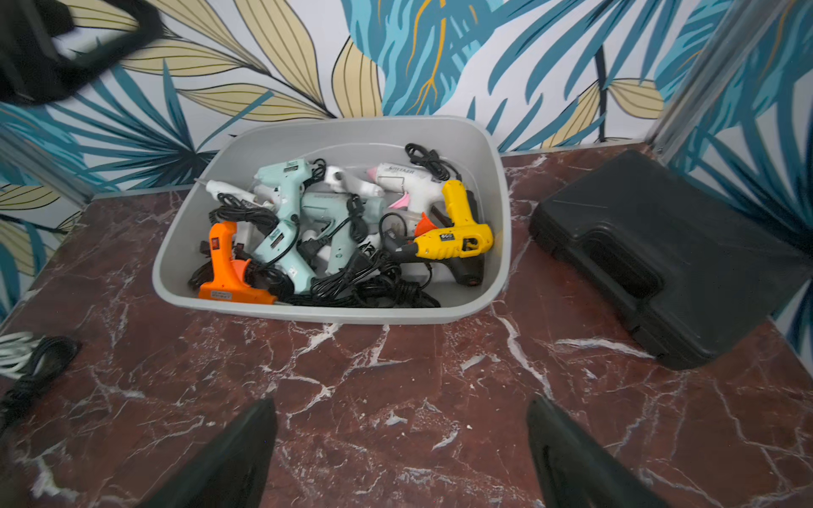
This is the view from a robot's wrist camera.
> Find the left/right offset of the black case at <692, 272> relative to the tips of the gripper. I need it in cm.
32.3 to the right
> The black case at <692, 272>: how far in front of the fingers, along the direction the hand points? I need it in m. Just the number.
0.212
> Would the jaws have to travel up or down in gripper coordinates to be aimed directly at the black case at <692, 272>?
down
